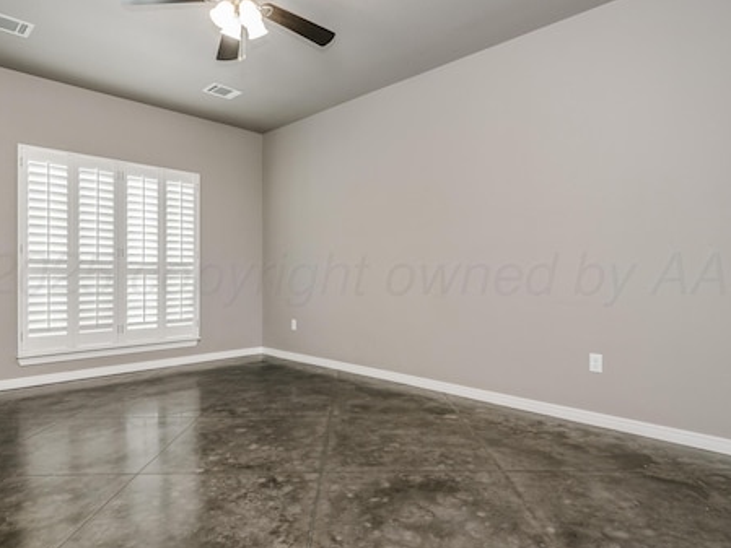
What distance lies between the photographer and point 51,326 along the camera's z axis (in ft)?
12.9

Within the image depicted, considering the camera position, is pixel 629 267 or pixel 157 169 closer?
pixel 629 267

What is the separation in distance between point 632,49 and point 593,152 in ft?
2.20

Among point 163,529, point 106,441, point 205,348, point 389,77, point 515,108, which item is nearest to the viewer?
point 163,529

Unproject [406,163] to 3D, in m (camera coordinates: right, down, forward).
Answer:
(0.39, -1.07, 4.12)

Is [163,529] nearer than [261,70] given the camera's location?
Yes

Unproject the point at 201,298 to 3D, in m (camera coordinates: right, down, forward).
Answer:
(-1.99, 0.30, 5.03)

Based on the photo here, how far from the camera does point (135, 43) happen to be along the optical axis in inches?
132

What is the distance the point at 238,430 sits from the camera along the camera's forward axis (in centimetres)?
284

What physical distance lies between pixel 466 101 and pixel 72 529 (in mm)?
3843

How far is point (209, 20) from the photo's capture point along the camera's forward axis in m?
3.07

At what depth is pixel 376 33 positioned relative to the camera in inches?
128

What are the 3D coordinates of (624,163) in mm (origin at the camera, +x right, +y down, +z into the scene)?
(1738, -744, 2897)

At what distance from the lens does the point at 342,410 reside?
3290mm

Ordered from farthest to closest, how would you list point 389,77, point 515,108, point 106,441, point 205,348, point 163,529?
point 205,348
point 389,77
point 515,108
point 106,441
point 163,529

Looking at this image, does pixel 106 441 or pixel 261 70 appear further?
pixel 261 70

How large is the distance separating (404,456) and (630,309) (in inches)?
71.0

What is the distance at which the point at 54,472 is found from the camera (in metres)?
2.20

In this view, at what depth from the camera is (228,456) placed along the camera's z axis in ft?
7.96

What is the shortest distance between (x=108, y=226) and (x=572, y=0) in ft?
14.8

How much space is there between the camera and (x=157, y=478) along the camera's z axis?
2137mm

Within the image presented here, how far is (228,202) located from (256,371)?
2172 millimetres

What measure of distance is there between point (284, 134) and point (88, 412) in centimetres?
375
